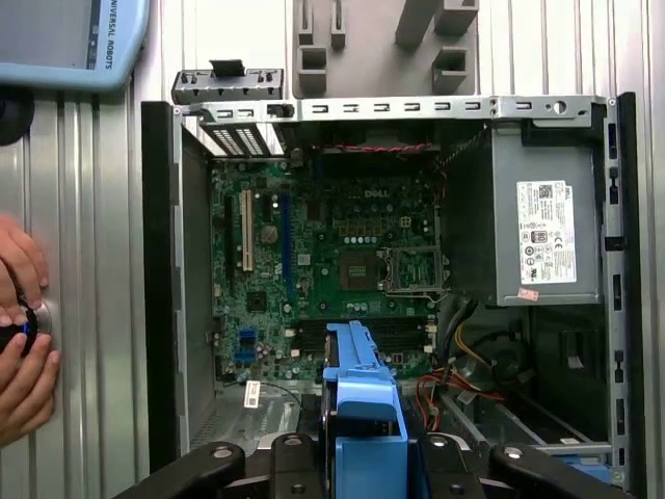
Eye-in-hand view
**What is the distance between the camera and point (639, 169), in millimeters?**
about 472 millimeters

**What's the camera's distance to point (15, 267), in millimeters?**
about 426 millimeters

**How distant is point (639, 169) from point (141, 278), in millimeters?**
about 587 millimeters

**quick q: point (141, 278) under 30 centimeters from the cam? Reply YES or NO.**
NO

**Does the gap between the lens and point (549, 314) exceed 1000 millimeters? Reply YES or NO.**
NO

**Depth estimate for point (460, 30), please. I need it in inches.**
about 18.0 inches

